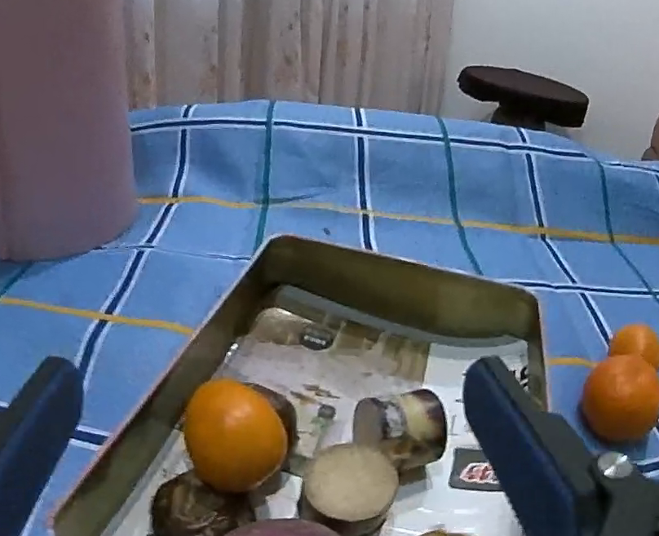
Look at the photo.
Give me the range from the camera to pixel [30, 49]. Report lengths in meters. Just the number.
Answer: 0.234
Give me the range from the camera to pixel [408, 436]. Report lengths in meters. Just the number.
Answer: 0.183
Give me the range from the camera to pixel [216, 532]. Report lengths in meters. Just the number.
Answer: 0.149
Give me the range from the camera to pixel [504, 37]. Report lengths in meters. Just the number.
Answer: 2.261
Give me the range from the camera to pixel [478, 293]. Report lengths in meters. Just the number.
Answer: 0.253
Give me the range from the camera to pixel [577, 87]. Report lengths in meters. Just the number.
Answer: 2.199
